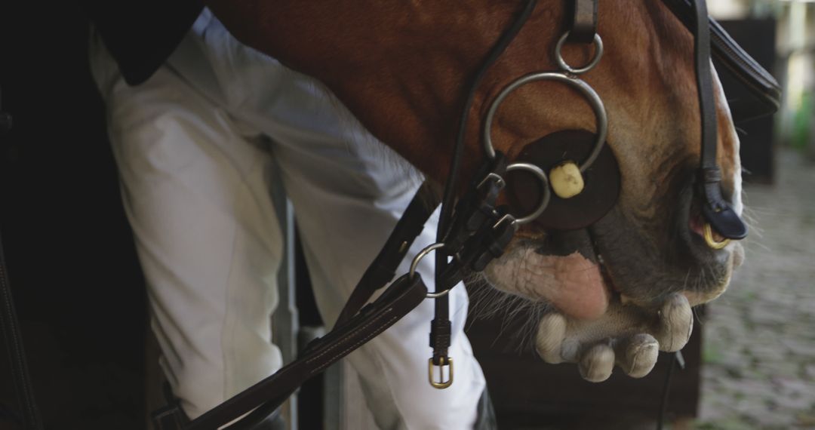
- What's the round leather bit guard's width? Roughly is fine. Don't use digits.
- Eight centimetres.
